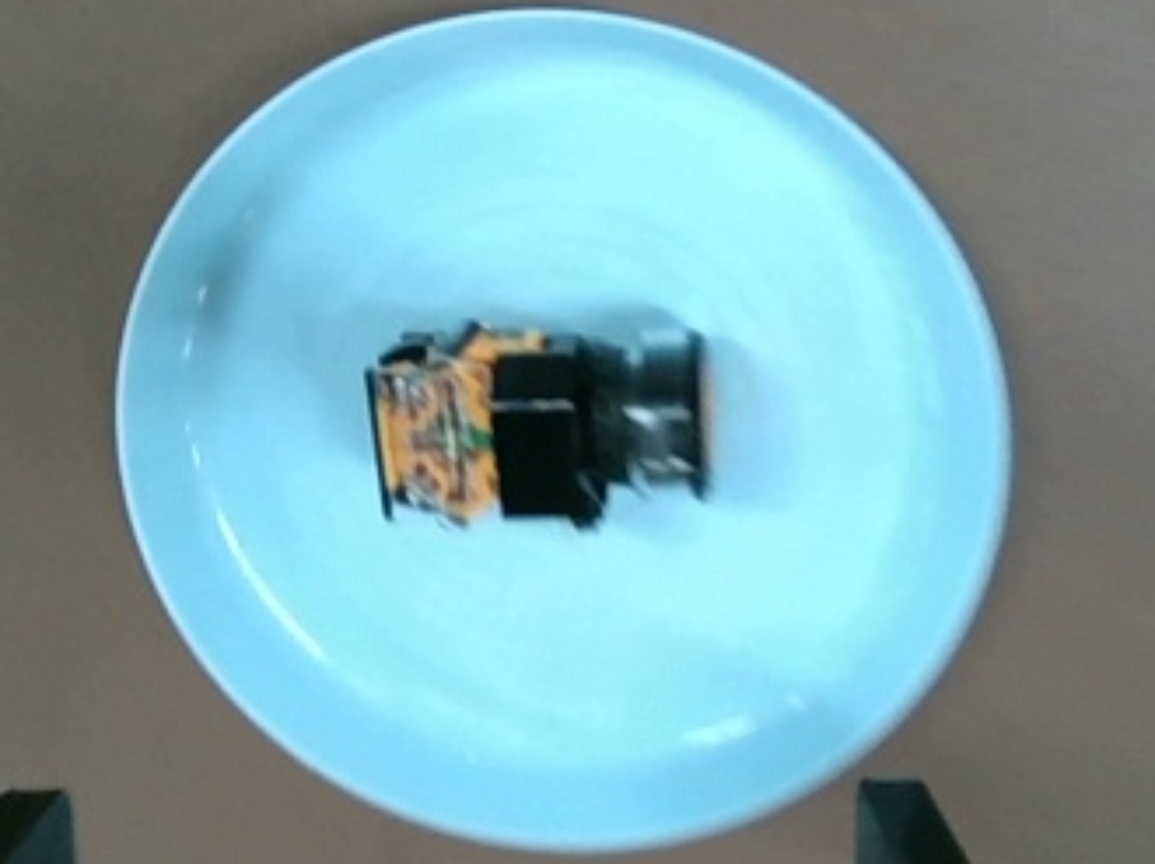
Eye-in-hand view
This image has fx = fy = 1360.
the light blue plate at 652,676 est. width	18.6 cm.
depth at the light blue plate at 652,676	30.8 cm.
